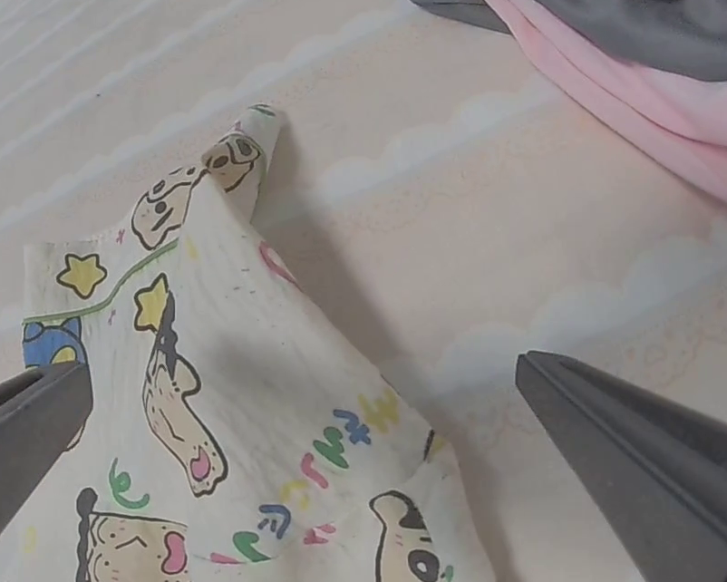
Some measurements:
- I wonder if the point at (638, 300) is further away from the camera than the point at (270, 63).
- no
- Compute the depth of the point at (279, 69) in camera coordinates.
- Close to 8.2 in.
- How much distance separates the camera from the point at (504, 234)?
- About 5.9 in from the camera.
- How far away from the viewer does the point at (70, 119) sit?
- Estimated at 10.6 in.
